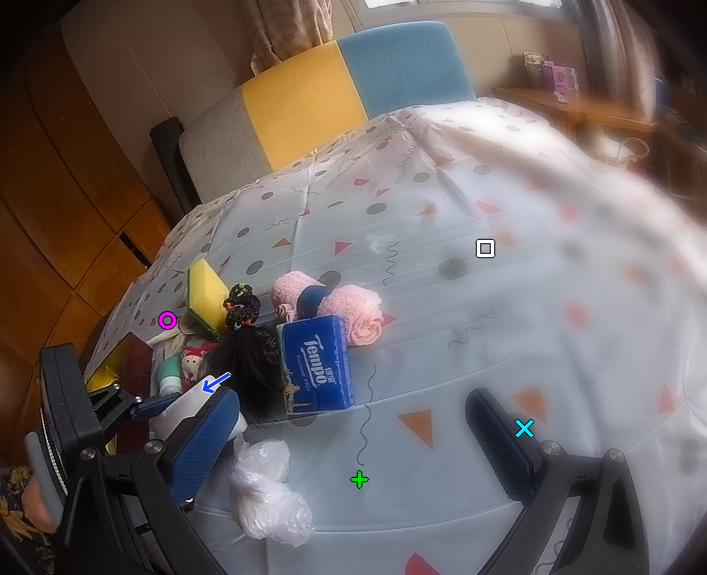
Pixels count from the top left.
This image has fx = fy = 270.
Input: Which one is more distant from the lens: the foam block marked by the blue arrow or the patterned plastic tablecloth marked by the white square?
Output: The patterned plastic tablecloth
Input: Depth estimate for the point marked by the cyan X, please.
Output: Approximately 0.072 metres
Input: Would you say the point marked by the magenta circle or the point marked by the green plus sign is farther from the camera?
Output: The point marked by the magenta circle
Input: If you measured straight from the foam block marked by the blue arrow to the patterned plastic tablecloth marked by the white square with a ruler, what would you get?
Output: Approximately 0.306 metres
